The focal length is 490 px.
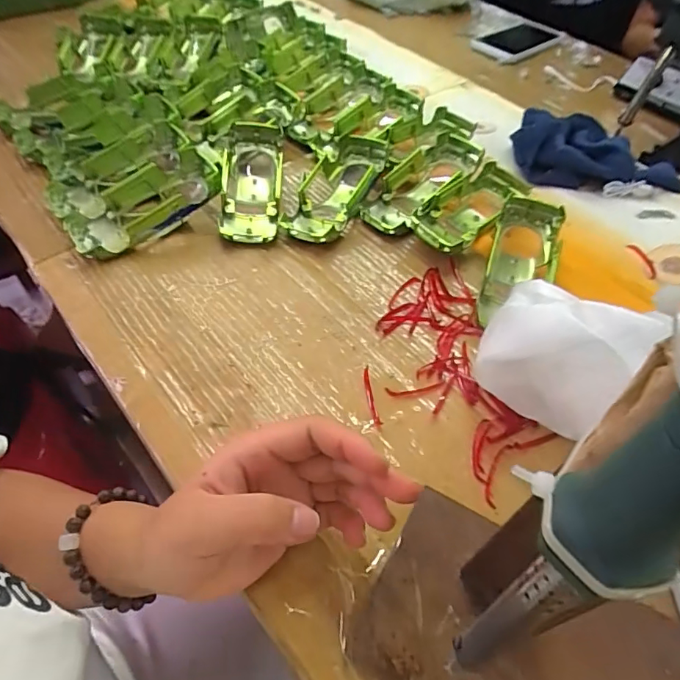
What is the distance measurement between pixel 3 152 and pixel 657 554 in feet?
2.015

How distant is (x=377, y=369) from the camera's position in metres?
0.356

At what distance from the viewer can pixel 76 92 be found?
1.773 feet

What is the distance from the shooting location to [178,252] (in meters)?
0.424

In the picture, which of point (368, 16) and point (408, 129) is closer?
point (408, 129)

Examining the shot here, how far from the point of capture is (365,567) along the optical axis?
0.889 feet

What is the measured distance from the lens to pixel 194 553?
20.6 cm

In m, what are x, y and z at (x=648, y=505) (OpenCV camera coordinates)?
(0.062, 0.033, 0.098)

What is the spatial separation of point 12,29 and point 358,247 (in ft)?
2.100

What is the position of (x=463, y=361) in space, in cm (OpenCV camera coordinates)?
(9.1, 1.6, 36.3)

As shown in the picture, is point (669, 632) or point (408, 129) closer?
point (669, 632)

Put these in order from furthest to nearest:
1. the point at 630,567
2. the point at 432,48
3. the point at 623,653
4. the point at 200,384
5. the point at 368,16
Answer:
the point at 432,48
the point at 368,16
the point at 200,384
the point at 623,653
the point at 630,567

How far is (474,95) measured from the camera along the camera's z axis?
0.606m

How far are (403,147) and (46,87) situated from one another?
0.414 meters

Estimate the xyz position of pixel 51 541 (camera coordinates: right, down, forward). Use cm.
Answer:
(-17.2, 12.0, 29.4)

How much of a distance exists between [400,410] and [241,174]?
0.295 m

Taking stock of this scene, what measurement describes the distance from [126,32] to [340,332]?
1.901ft

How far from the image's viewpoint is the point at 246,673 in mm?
446

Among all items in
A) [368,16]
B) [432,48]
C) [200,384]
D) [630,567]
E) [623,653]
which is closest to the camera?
[630,567]

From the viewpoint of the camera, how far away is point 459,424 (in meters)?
0.330

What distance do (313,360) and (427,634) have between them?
0.184 metres

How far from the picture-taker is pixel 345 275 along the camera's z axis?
0.411 m

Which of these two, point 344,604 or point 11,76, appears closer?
point 344,604
